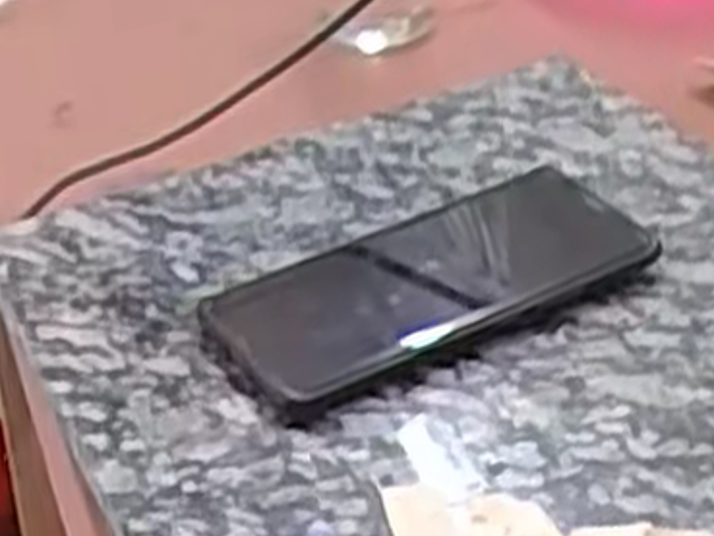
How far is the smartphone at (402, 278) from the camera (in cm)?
55.8
